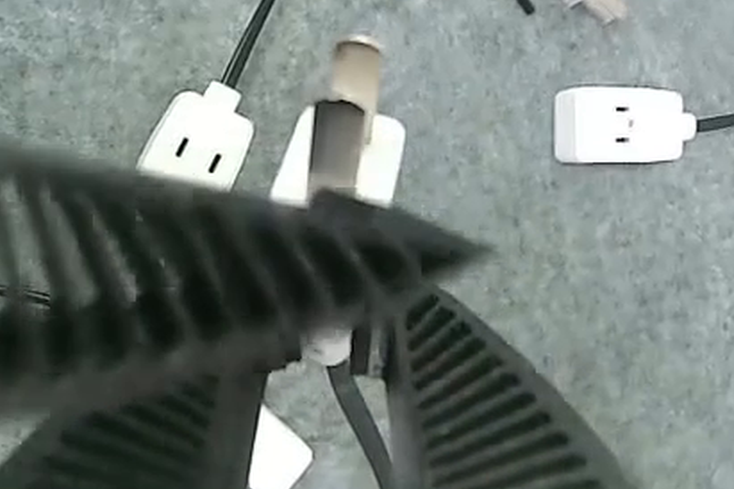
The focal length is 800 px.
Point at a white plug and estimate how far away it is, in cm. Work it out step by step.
Location: (604, 125)
Endpoints: (554, 124), (695, 124)
Size in the image = 695 - 554 = 141 px
Real size ≈ 5.9 cm
Distance from the camera = focal length × real size / size in the image = 800 × 5.9 / 141 = 33.5 cm
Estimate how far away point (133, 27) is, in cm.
27.7
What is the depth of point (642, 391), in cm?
33.6
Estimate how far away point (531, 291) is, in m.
0.321
